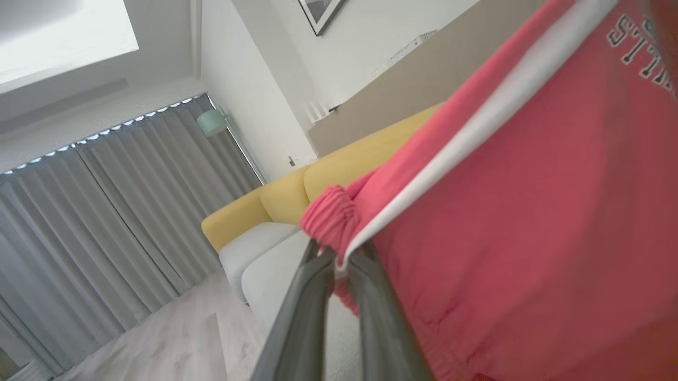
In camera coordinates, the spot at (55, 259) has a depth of 8.2 feet.
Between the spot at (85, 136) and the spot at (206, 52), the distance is 5.3 feet.
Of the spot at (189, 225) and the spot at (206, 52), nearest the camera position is the spot at (206, 52).
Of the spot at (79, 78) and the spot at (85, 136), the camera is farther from the spot at (85, 136).
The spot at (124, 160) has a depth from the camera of 9.4 feet.
